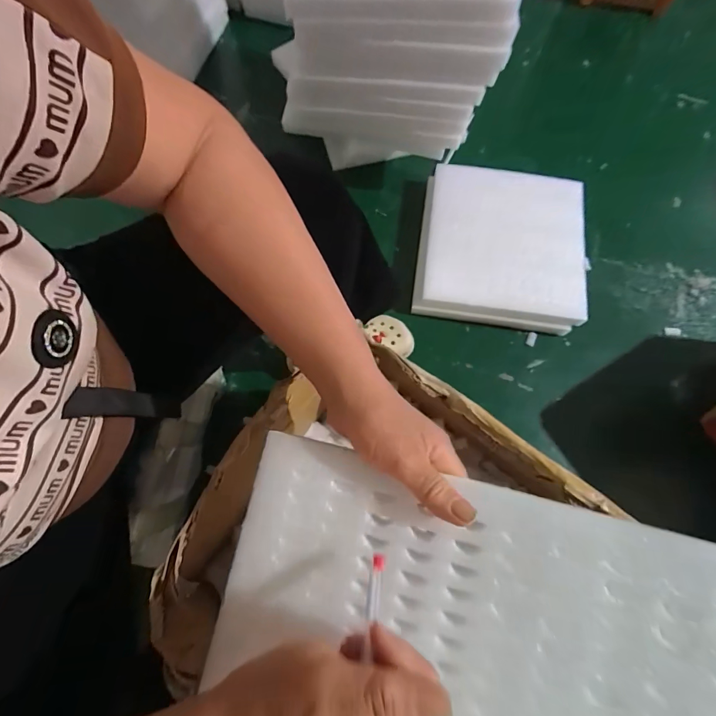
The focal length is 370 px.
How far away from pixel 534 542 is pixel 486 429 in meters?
0.136

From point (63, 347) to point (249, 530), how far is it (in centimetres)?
17.1

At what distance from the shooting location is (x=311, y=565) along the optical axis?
0.266 meters

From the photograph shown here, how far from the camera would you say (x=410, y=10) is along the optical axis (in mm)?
549

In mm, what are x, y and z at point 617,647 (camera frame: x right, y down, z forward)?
(154, 172, 221)

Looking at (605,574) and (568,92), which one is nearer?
(605,574)

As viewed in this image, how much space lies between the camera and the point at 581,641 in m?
0.225

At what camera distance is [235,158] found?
0.261 meters

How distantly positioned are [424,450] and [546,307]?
0.618m

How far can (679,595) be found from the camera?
21.7 centimetres

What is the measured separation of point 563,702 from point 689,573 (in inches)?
4.22

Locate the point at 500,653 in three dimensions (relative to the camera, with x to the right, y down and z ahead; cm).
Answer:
(9.0, 18.5, 23.3)

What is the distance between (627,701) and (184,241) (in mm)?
415

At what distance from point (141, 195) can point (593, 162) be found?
3.519 feet

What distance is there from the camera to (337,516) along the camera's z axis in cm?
26.7

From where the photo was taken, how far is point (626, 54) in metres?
1.017

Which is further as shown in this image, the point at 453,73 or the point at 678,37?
the point at 678,37

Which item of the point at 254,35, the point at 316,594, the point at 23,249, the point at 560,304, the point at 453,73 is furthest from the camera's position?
the point at 254,35

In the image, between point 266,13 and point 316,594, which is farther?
point 266,13

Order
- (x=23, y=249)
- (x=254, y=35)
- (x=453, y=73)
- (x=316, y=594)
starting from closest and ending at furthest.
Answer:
(x=23, y=249), (x=316, y=594), (x=453, y=73), (x=254, y=35)

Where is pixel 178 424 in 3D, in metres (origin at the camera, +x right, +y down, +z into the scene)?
(-0.264, 0.097, 0.548)

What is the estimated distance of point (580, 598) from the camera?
0.746 ft

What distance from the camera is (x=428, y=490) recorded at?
0.241 meters
